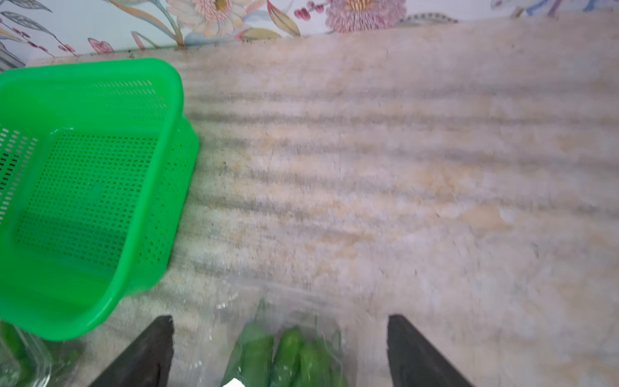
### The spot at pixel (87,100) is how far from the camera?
Depth: 0.347 m.

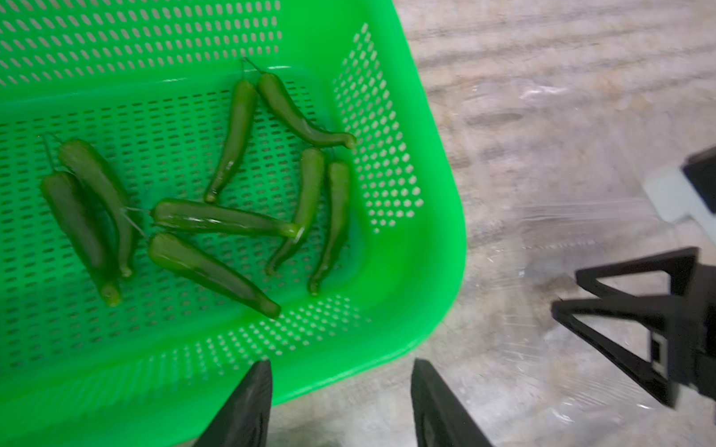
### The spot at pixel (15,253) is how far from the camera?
Depth: 0.197 m.

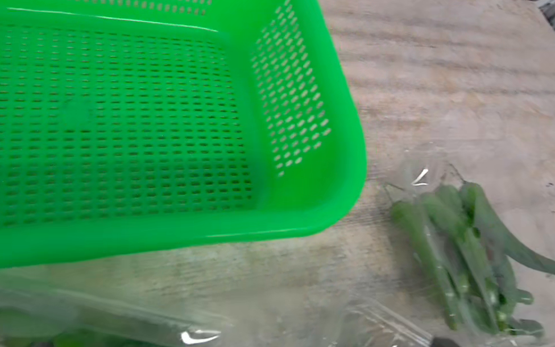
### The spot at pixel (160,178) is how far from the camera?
Depth: 0.297 m.

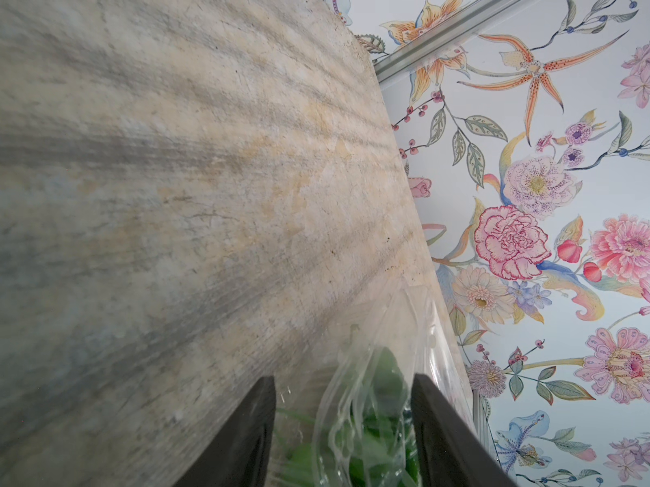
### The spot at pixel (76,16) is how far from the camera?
Depth: 0.115 m.

